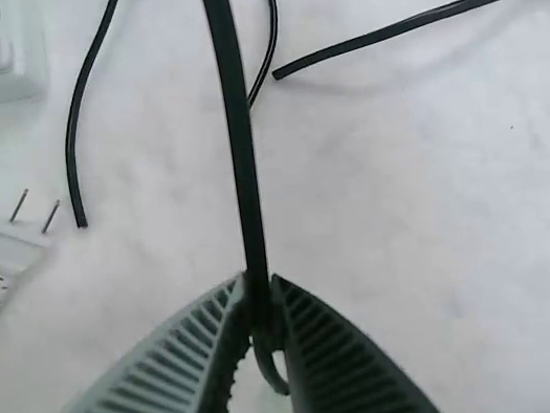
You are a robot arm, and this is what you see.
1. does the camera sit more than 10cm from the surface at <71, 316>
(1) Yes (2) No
1
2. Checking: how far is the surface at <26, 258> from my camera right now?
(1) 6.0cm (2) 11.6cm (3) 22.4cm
3
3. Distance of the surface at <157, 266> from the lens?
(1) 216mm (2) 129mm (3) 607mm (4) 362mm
1
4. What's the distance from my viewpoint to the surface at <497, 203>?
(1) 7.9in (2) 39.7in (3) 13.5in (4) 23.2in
1
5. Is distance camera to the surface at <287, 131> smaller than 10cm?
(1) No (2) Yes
1
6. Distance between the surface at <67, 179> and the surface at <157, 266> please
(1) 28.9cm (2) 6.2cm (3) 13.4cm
2
